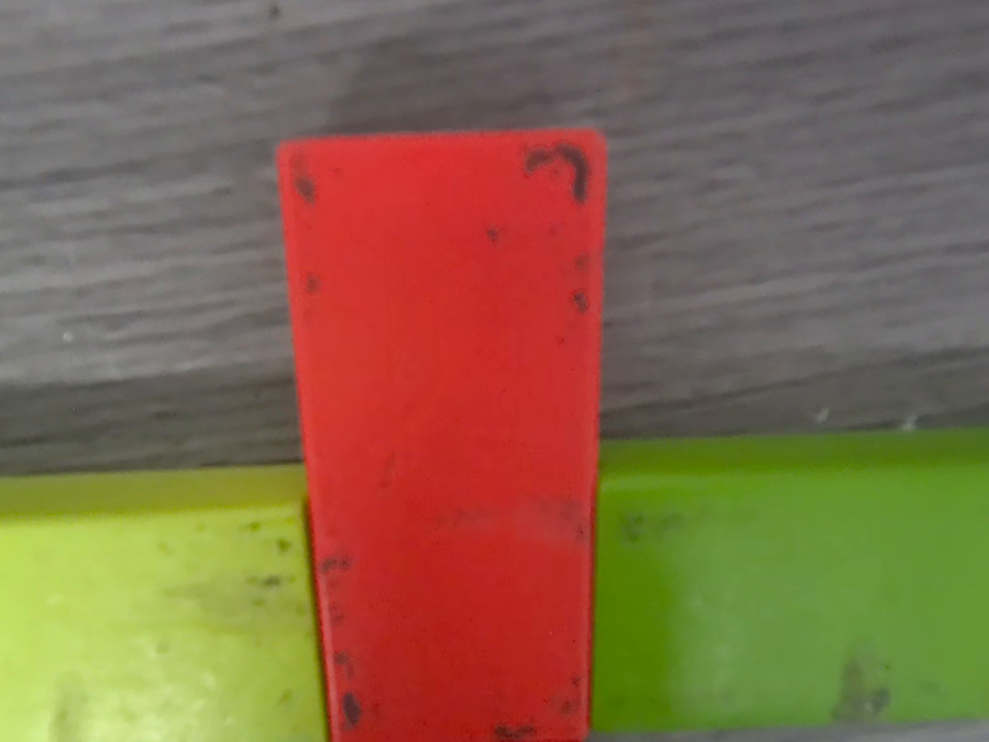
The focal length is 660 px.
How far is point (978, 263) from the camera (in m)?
0.076
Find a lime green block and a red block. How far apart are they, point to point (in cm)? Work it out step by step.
Lime green block: at (867, 573), depth ≈ 7.2 cm
Red block: at (485, 495), depth ≈ 6.5 cm
Gap across the image ≈ 4.3 cm
Depth gap = 7.2 - 6.5 = 0.7 cm
Distance = √(gap across the image² + depth gap²) = √(4.3² + 0.7²) = 4.4 cm
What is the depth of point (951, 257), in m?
0.076
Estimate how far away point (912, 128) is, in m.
0.072
